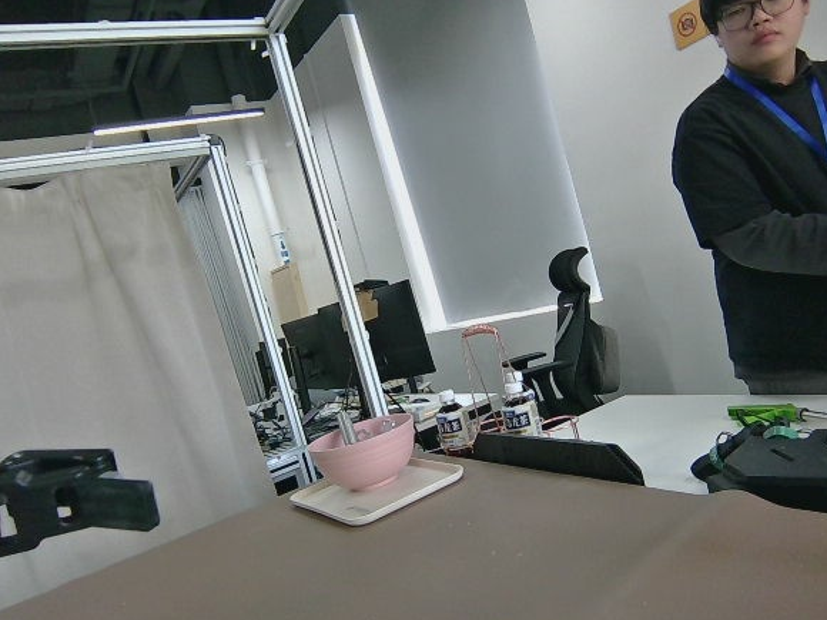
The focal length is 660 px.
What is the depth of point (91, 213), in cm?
170.0
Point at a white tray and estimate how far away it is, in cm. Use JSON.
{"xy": [421, 478], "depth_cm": 113.9}
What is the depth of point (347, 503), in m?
1.11
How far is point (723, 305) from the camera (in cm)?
147.8
